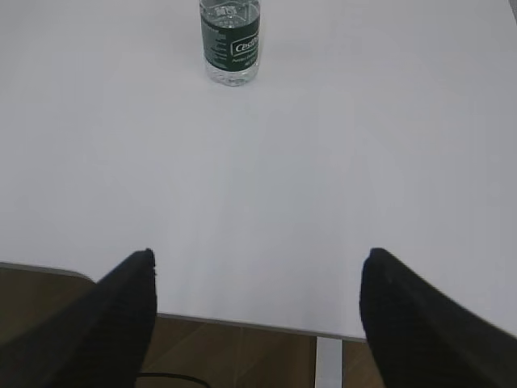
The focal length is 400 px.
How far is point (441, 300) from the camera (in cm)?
8.7
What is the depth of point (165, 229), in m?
0.346
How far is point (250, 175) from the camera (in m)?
0.378
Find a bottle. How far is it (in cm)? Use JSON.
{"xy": [231, 39], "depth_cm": 37.7}
